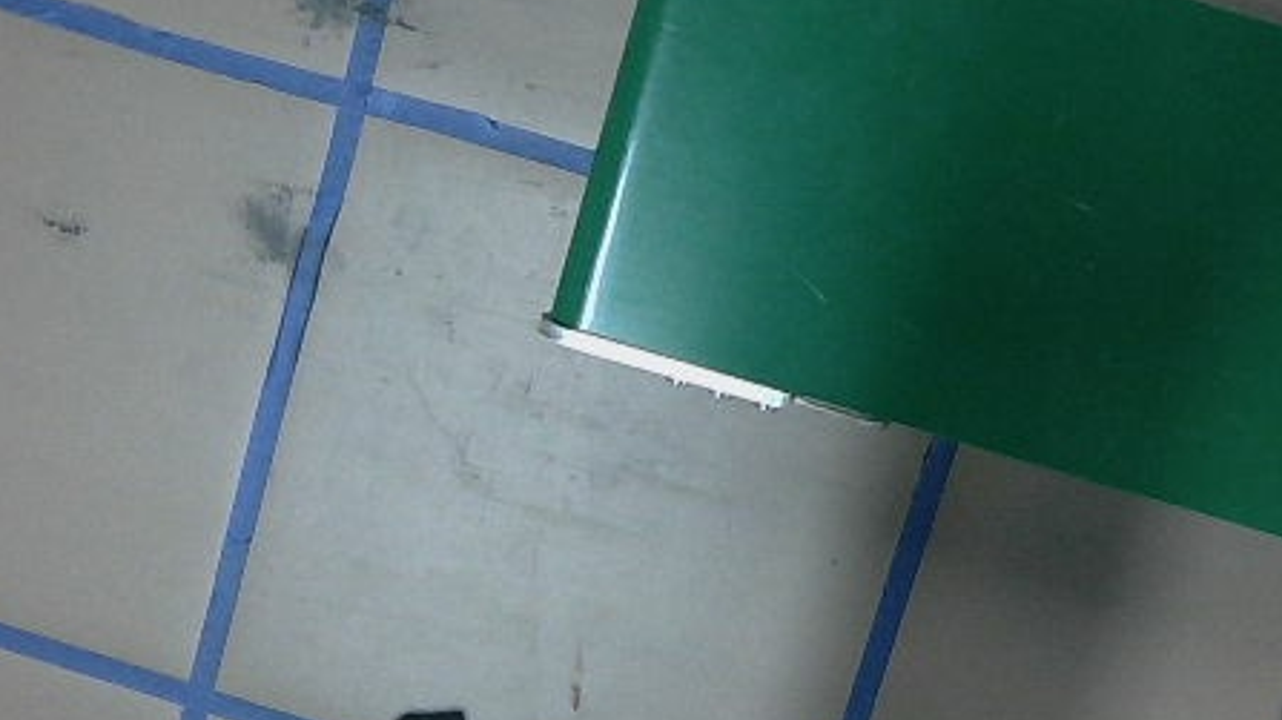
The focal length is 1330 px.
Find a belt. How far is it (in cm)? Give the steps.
Location: (1128, 253)
Endpoints: (1108, 482), (1243, 16)
Span in pixels = sqrt((1243 - 1108)^2 + (482 - 16)^2) = 485 px
Real span ≈ 14.7 cm
Distance from the camera = focal length * real span / span in pixels = 1330 * 14.7 / 485 = 40.3 cm
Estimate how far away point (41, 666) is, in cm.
50.7
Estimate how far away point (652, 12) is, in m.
0.404
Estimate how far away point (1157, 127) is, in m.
0.399
